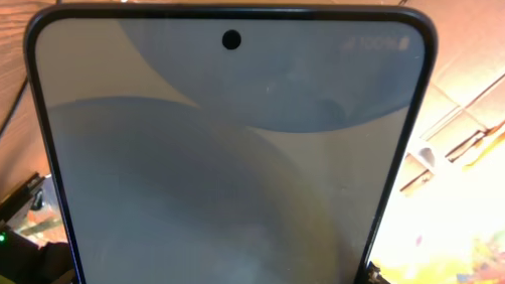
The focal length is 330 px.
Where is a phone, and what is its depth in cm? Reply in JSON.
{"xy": [227, 113], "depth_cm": 6.6}
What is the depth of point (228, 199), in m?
0.075
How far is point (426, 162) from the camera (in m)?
0.903
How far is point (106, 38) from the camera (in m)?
0.060
